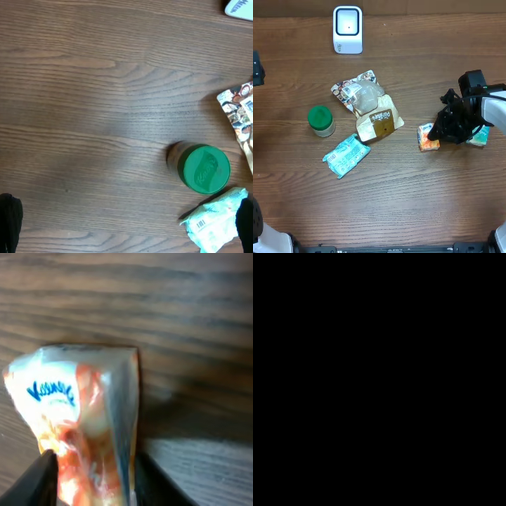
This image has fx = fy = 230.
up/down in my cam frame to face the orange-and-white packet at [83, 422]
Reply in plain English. Direction: up.
